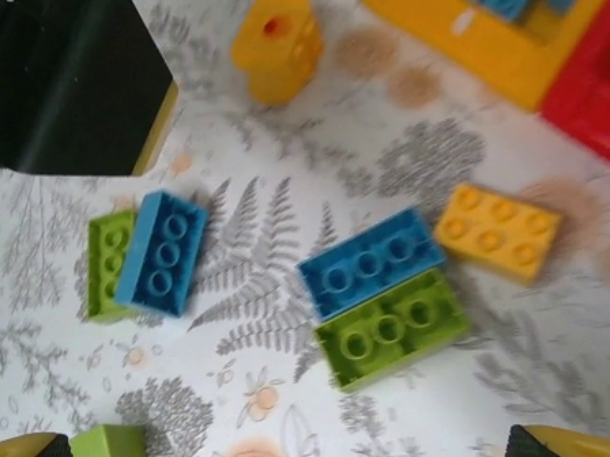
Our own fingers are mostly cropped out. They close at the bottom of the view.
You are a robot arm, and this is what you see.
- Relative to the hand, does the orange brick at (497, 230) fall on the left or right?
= right
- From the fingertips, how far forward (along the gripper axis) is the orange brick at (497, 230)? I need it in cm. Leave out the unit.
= 15.2
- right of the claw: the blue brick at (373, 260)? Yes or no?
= yes
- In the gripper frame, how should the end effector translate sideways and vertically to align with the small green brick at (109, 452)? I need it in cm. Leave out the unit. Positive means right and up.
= -8.2, -11.9
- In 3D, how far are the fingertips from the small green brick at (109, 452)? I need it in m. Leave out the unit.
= 0.187
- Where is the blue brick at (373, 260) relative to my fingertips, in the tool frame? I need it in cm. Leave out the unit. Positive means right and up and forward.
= 4.4, -4.1, 16.2
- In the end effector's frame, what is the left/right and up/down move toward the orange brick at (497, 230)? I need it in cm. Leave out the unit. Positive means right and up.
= 9.7, -2.1
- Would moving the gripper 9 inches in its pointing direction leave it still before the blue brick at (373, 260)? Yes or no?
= no
